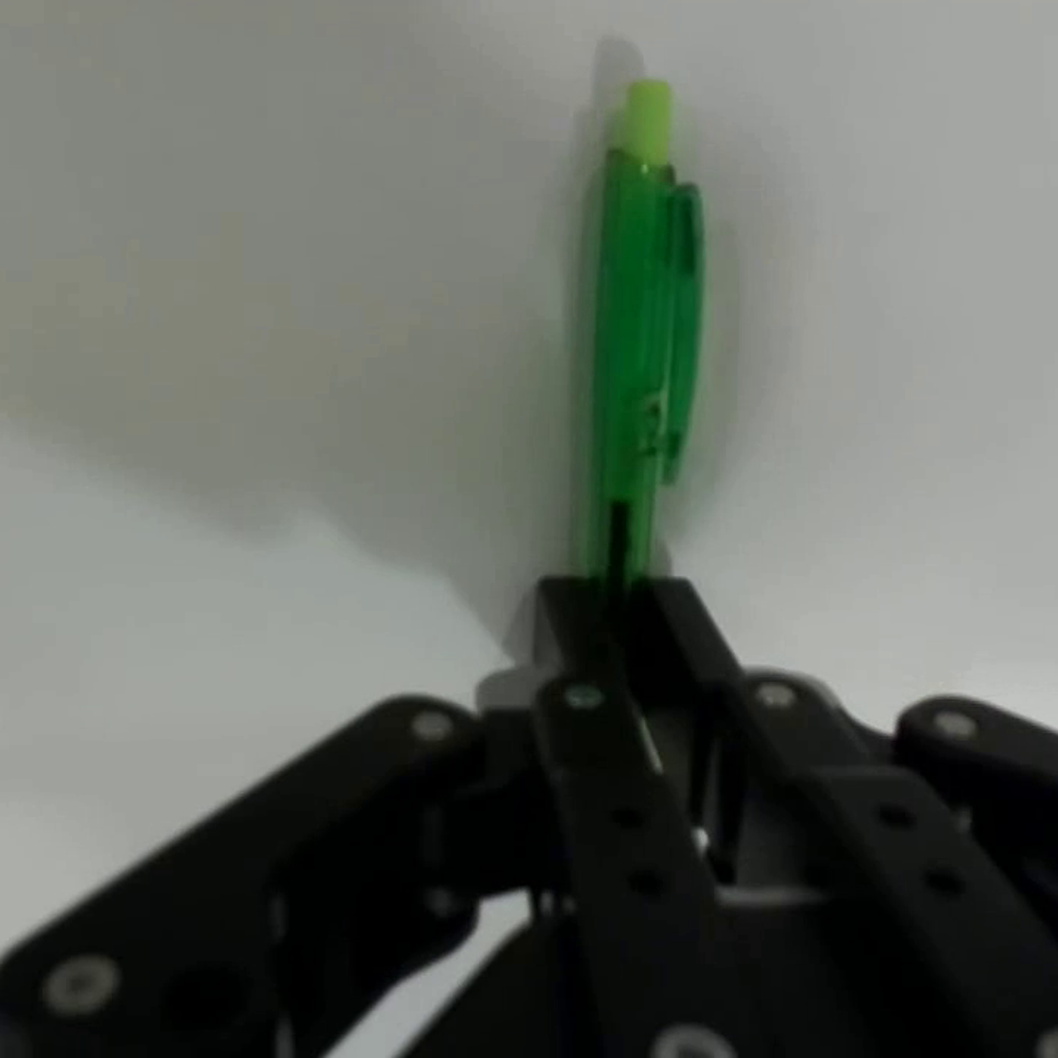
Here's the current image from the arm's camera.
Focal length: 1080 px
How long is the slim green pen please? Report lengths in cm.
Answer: Roughly 7.1 centimetres.
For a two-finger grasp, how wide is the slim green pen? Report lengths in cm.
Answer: Roughly 1.5 centimetres.
